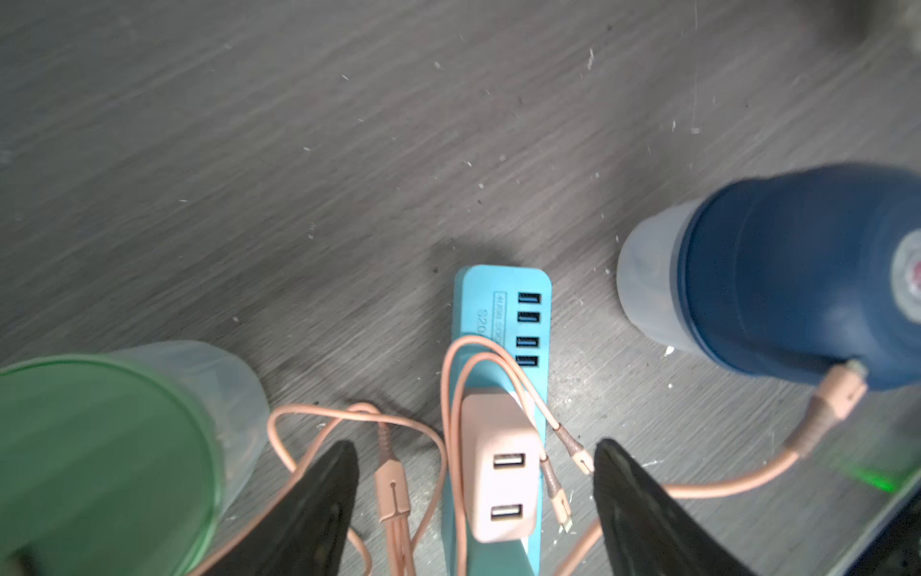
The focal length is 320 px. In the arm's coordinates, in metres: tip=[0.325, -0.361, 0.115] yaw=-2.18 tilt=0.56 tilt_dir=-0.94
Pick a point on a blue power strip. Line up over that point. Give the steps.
Blue power strip: pixel (503, 296)
Spot straight below the gripper: (451, 413)
Gap right in the picture ≈ 0.030 m
Gap up in the picture ≈ 0.045 m
Picture right, in the arm's axes = (cos(yaw), sin(yaw)) = (cos(-2.18), sin(-2.18)) = (-0.572, -0.820)
Picture up, in the arm's axes = (-sin(yaw), cos(yaw)) = (0.820, -0.572)
Move = gap right * picture right + gap up * picture up = 0.030 * (-0.572, -0.820) + 0.045 * (0.820, -0.572) = (0.020, -0.050) m
Goal = tip + move = (0.325, -0.361) + (0.020, -0.050) = (0.345, -0.411) m
Length of the move = sqrt(0.020^2 + (-0.050)^2) = 0.054 m
Lined up to begin with (within 0.02 m)? 0.054 >= 0.02, so no
